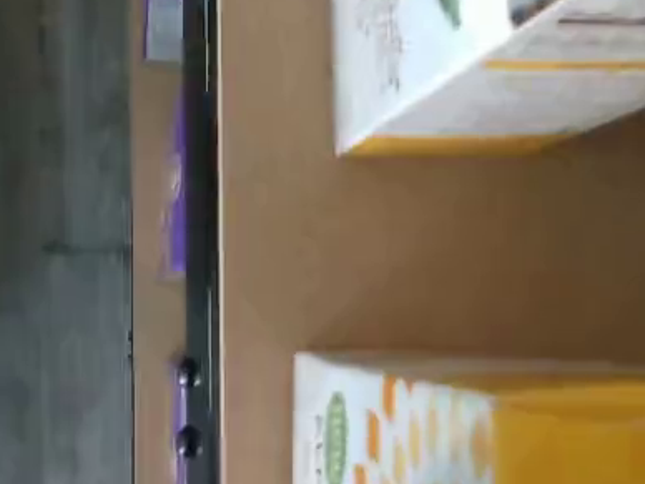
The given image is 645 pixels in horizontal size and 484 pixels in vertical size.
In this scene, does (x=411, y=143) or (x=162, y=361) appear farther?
(x=162, y=361)

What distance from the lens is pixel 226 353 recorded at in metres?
0.244

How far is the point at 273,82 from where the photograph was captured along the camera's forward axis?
25.1 centimetres

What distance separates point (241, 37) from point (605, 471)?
0.535 ft

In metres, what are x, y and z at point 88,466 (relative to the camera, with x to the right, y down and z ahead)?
(-0.219, 0.211, 0.930)

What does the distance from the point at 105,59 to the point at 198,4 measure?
70.9cm

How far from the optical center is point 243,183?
24.8cm

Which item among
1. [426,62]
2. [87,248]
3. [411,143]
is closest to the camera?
[426,62]

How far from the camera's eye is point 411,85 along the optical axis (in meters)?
0.190

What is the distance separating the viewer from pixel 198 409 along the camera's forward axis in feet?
0.942

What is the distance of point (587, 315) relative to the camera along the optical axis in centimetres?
26.3

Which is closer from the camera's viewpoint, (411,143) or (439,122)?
(439,122)

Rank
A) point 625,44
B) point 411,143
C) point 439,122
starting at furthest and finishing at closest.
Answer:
point 411,143
point 439,122
point 625,44

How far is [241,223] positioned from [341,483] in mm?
80

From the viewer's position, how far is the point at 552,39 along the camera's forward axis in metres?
0.149

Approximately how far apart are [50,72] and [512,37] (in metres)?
0.866

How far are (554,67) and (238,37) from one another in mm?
105

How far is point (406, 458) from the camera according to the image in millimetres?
148

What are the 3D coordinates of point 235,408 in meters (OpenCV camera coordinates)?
(-0.021, 0.041, 0.243)

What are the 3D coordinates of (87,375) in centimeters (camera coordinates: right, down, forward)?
(-22.3, 12.6, 93.6)

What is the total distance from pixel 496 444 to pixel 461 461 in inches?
0.42

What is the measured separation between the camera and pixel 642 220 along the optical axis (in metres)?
0.268
